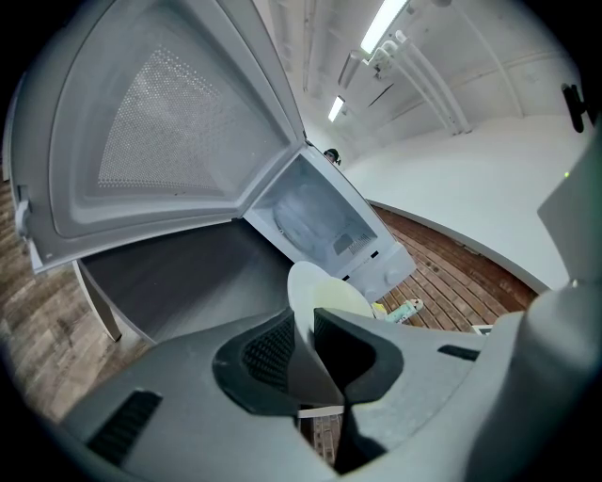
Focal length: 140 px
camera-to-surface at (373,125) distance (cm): 251.7
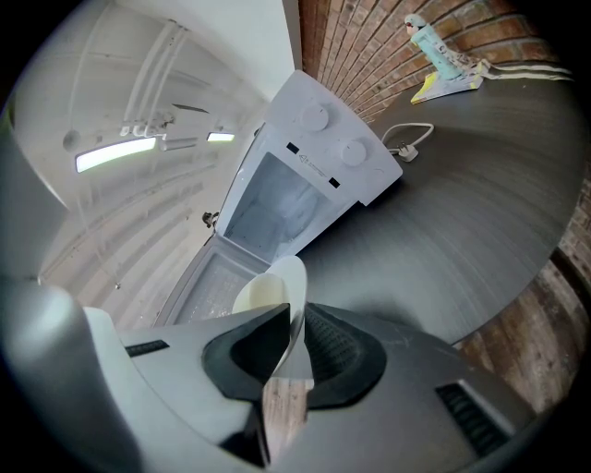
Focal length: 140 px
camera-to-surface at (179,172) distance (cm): 285.2
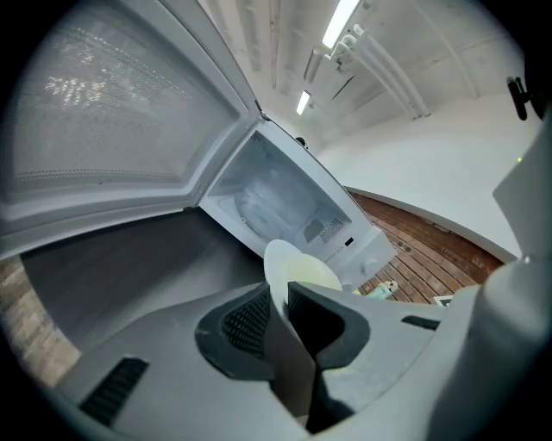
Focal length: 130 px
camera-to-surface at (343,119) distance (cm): 251.4
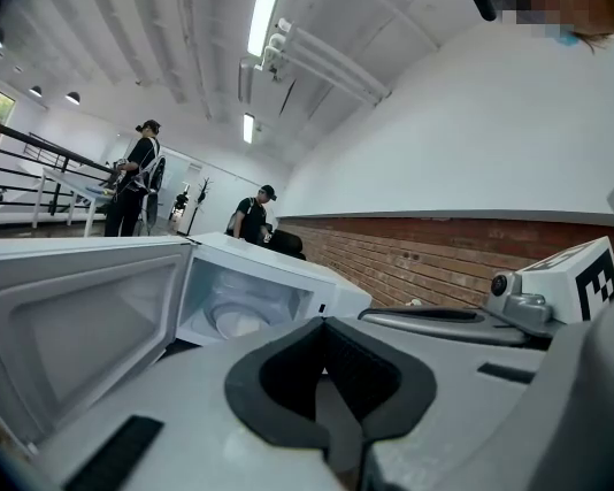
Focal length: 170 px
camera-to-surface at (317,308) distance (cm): 41.6
